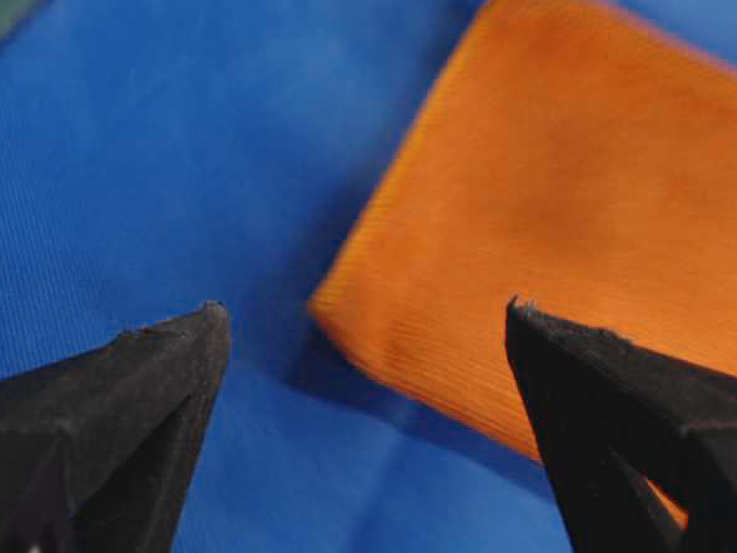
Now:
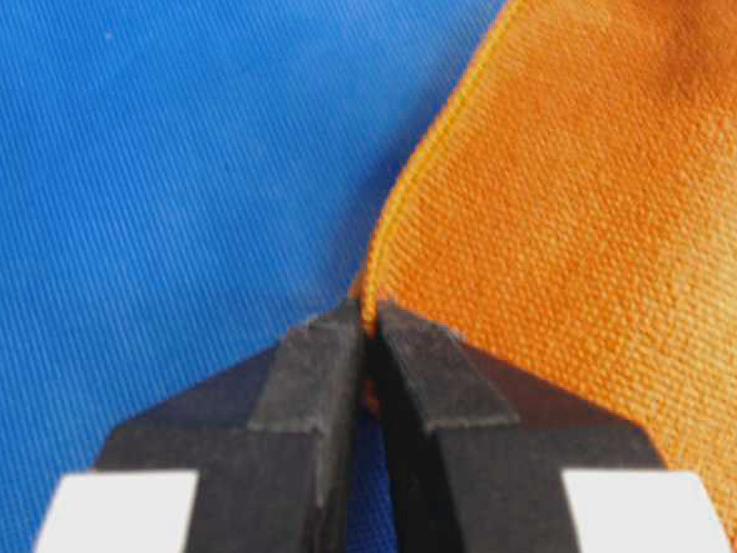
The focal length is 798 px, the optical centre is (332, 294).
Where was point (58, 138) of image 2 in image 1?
[85, 156]
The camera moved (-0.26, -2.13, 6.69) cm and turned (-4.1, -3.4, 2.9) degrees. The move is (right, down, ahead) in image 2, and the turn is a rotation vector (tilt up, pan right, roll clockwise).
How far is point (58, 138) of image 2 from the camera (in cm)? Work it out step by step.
Same point in image 1: (85, 156)
Lens distortion: small
Corrected for the turn = (85, 156) rotated by (4.1, 3.4, -2.9) degrees = (125, 111)
Disparity in x = 125 - 58 = 67 px
Pixels from centre = 125 - 332 = -207 px
Depth = (focal length · move right - pixels from centre · move ahead) / disparity = (798 · (-0.26) - (-207) · 6.69) / 67 = (-207.48 - (-1384.83)) / 67 = 1177.35 / 67 = 17.6 cm
